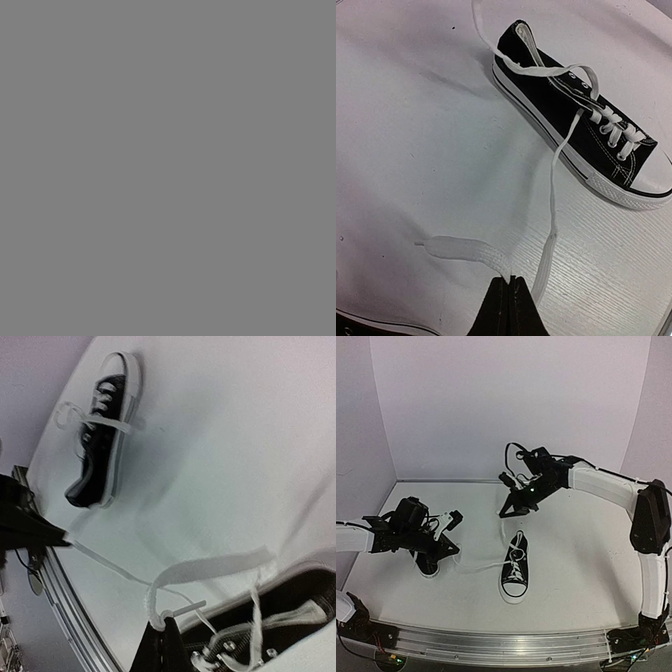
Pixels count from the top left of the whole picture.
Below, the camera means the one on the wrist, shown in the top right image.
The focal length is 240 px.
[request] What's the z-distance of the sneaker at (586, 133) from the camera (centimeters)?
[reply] Looks like 22.4 centimeters.
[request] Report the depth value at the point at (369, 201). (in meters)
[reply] I'd say 0.203 meters.
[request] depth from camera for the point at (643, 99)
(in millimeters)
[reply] That's 293 millimeters.
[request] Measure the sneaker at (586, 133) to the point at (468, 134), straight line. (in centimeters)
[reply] Roughly 11.9 centimeters in a straight line.
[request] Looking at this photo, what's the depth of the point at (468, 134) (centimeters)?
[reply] 23.9 centimeters from the camera.
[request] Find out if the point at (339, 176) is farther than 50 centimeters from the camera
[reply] no
